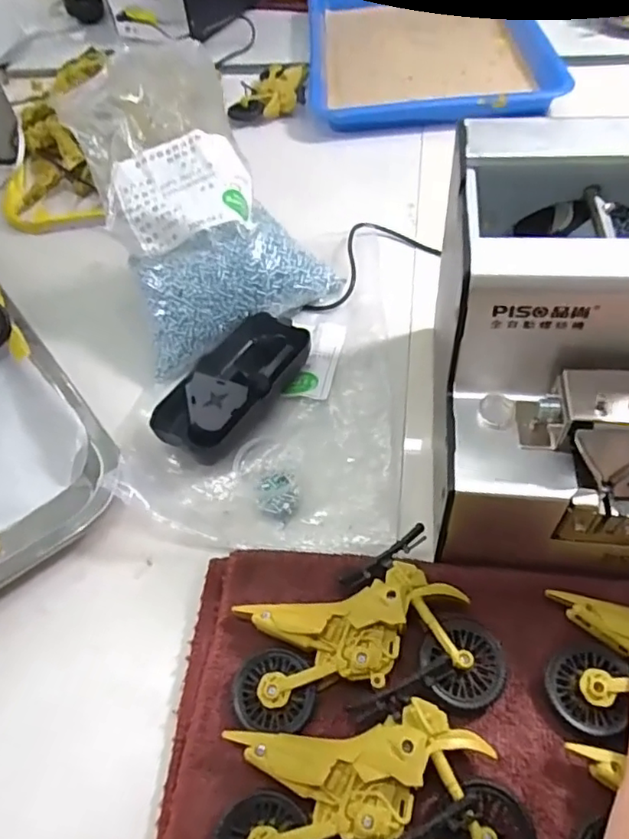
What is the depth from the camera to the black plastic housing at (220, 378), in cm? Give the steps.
Edge pixels: (291, 323), (174, 447)
Physical size across the line of sight ≈ 10.7 cm
Apparent size = √((291 - 174)² + (447 - 323)²) = 170 px
Focal length ≈ 580 px
Distance = focal length × physical size / apparent size = 580 × 10.7 / 170 = 36.5 cm
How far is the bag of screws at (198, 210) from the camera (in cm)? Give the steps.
Edge pixels: (137, 45), (278, 316)
Physical size across the line of sight ≈ 21.8 cm
Apparent size = √((278 - 137)² + (316 - 45)²) = 305 px
Distance = focal length × physical size / apparent size = 580 × 21.8 / 305 = 41.5 cm
